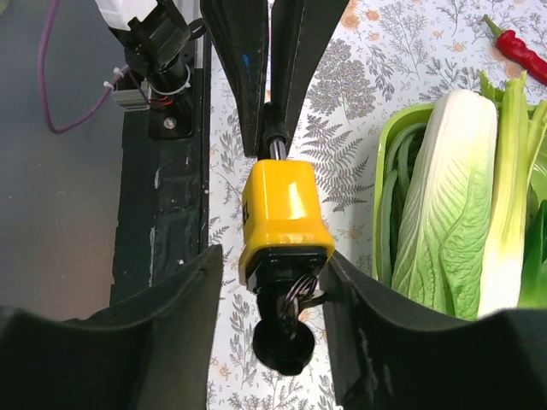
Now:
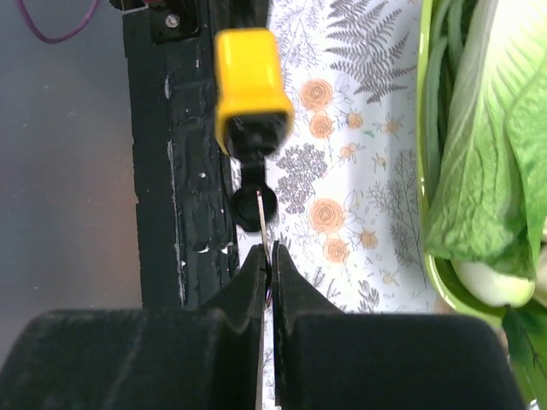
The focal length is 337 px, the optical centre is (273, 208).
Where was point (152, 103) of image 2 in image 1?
[141, 191]
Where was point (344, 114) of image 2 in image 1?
hidden
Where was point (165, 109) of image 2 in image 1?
[152, 198]
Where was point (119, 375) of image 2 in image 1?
on the gripper
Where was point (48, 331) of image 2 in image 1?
on the gripper
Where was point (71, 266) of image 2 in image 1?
hidden
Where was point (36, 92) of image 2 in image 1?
[29, 168]
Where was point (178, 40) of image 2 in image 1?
[172, 139]
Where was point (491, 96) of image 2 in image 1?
[429, 230]
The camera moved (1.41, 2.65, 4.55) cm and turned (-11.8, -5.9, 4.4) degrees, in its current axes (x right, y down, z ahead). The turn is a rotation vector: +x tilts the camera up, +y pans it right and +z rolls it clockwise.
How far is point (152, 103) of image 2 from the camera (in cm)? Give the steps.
Match in image 1: (141, 191)
Lens distortion: small
With the camera's turn undone = (141, 191) rotated by (11.8, 5.9, -4.4) degrees = (173, 131)
Parallax in y = 131 - 103 = 28 px
Pixels from centre = 131 - 208 = -77 px
Depth = (focal length × move down - pixels from centre × move ahead) / parallax = (337 × 2.65 - (-77) × 4.55) / 28 = (893.05 - (-350.35)) / 28 = 1243.4 / 28 = 44.4 cm
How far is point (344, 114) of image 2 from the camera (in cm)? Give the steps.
Match in image 1: hidden, so can't triangulate
Estimated depth ≈ 39.5 cm
